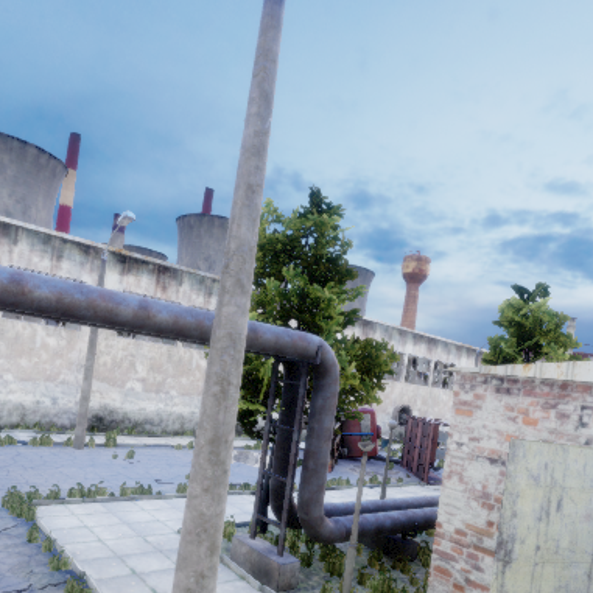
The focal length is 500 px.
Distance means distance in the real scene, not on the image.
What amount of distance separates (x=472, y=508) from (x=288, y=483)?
374cm

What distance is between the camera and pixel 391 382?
140 feet

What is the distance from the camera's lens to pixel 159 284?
29.0 m

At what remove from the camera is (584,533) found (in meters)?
7.16

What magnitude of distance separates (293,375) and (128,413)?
19.0 m

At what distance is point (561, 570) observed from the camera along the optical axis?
22.8 feet

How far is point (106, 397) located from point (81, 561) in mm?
18028

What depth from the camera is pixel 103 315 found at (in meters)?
7.56

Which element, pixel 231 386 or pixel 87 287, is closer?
pixel 231 386

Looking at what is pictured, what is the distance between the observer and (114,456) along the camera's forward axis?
1990 centimetres

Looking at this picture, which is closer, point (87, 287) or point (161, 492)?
point (87, 287)

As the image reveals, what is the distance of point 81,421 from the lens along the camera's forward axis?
69.3 feet

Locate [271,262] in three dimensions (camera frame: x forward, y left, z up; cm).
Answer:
(1346, 69, 79)

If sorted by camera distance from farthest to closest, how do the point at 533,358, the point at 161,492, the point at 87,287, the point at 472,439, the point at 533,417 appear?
the point at 533,358 > the point at 161,492 > the point at 472,439 > the point at 533,417 > the point at 87,287

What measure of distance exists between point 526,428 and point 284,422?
16.6 feet

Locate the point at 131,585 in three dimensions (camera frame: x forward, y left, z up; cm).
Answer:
(868, 318, -558)

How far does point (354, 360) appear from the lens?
45.4 feet

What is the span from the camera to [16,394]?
77.3ft

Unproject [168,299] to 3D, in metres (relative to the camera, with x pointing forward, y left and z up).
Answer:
(29.34, 7.58, -0.39)

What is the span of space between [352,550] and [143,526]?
606cm

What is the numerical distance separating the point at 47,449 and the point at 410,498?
15.2 metres

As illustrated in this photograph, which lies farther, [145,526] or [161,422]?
[161,422]

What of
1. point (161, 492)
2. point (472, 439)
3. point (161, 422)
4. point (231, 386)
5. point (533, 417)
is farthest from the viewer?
point (161, 422)
